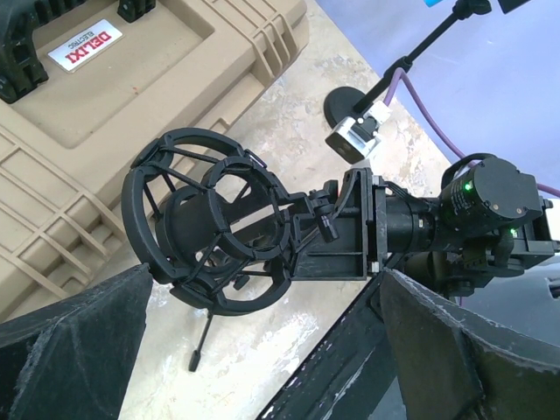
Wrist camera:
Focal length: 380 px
| which nearer point (x=28, y=303) vs point (x=255, y=134) | point (x=28, y=303) |
| camera-to-point (x=30, y=34) distance | 23.0 cm |
| point (x=31, y=59)/point (x=388, y=322) farther from lens | point (x=31, y=59) |
| depth reading for point (x=254, y=127) | 58.4 cm |
| point (x=242, y=27) distance from lens | 34.6 cm |
| true distance point (x=242, y=27) to point (x=31, y=59) | 17.7 cm |
| 3D dist point (x=28, y=303) to point (x=30, y=34) | 16.3 cm |
